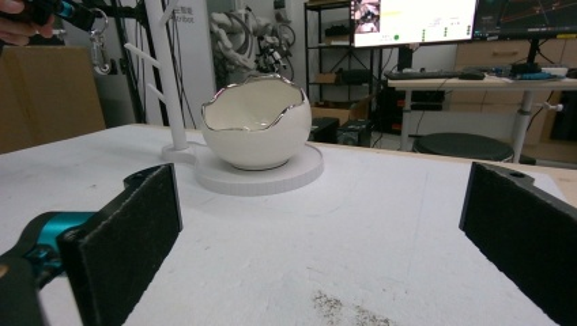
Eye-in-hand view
In camera coordinates, the silver carabiner clasp has a depth of 13.0 inches.
The bowl measures 5.0 inches across.
